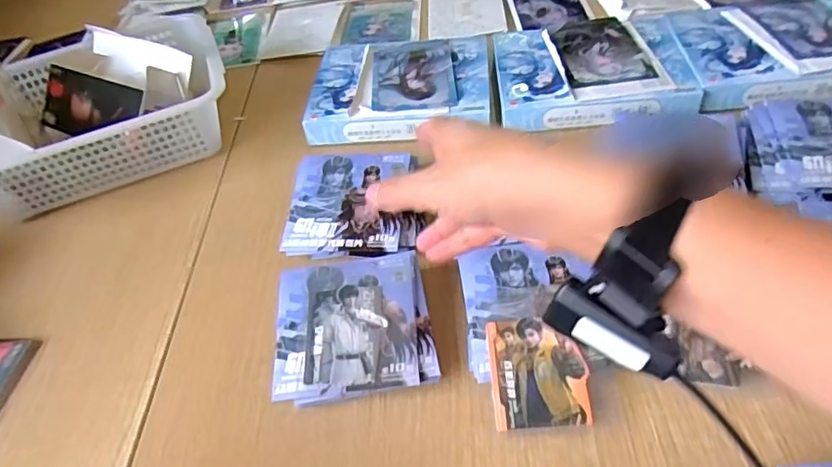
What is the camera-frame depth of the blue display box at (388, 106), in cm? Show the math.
Edge pixels: (308, 97), (490, 85)
Real size across the line of sight ≈ 25.1 cm
Size in pixels = sqrt((490 - 308)^2 + (97 - 85)^2) = 182 px
Focal length ≈ 590 px
Distance from the camera = focal length * real size / size in pixels = 590 * 25.1 / 182 = 81.4 cm
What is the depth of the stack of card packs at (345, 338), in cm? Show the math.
Edge pixels: (272, 367), (440, 367)
Real size across the line of sight ≈ 15.7 cm
Size in pixels = 440 - 272 = 168 px
Distance from the camera = focal length * real size / size in pixels = 590 * 15.7 / 168 = 55.1 cm
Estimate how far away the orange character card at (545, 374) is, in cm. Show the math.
Edge pixels: (530, 317), (530, 428)
Real size across the line of sight ≈ 9.4 cm
Size in pixels = 428 - 317 = 111 px
Distance from the camera = focal length * real size / size in pixels = 590 * 9.4 / 111 = 50.0 cm
